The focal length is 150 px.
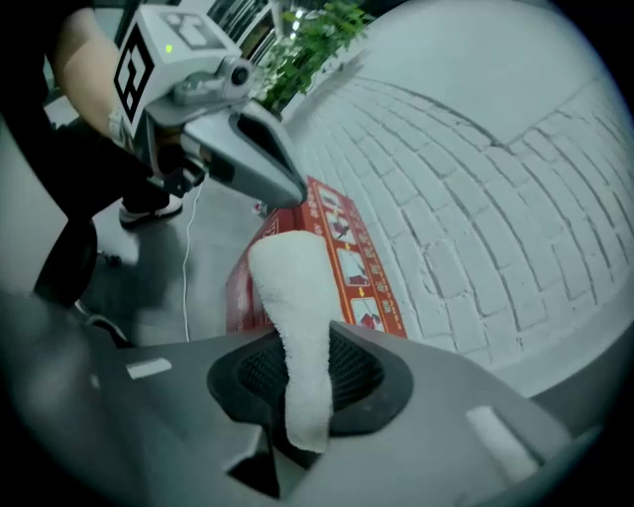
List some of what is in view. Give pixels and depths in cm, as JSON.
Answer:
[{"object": "cloth", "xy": [289, 298], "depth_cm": 8.6}, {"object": "fire extinguisher box", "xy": [349, 260], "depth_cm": 23.0}]

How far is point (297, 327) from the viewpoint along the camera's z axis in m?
0.082

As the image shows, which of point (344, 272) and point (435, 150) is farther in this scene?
point (435, 150)

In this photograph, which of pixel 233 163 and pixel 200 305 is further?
pixel 200 305

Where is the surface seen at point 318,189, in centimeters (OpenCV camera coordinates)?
(0.5, -12.5, 29.9)

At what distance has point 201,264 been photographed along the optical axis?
22.17 inches

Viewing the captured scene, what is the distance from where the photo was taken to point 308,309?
3.44 inches

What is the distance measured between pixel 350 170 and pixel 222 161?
1.747ft

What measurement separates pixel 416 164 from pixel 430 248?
0.756ft

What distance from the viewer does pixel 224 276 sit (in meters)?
0.612

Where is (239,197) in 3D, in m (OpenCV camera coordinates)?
(-0.494, -0.335, 0.872)

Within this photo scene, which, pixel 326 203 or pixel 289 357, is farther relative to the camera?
pixel 326 203

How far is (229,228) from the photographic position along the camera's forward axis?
0.736 meters

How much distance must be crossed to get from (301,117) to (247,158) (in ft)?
5.318

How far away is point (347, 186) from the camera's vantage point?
513 mm

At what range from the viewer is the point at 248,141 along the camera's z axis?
0.090m

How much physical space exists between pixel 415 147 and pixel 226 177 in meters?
0.486

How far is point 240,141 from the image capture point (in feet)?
0.279
